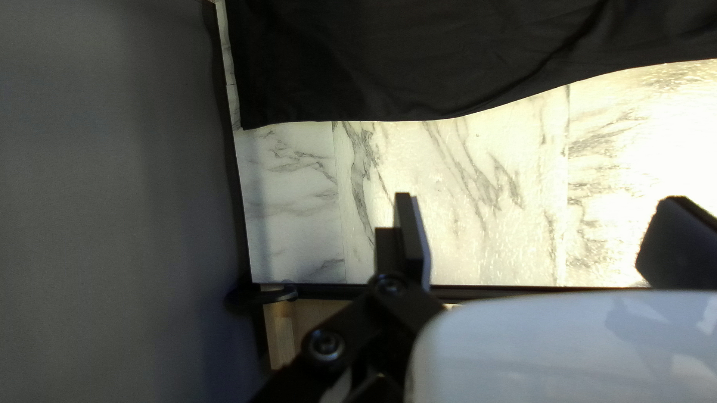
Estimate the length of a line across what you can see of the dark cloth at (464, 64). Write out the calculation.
Physical size ≈ 53.4 cm
Opposite edges: (234, 64), (653, 64)
Size in pixels = 653 − 234 = 419 px
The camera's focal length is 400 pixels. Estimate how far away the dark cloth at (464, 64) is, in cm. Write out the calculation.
Depth = focal length × physical size / size in pixels = 400 × 53.4 / 419 = 51.0 cm
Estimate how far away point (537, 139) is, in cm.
51.3
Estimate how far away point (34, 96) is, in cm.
36.0
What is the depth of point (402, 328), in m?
0.09
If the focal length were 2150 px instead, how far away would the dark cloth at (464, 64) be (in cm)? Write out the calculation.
Depth = focal length × physical size / size in pixels = 2150 × 53.4 / 419 = 274.0 cm
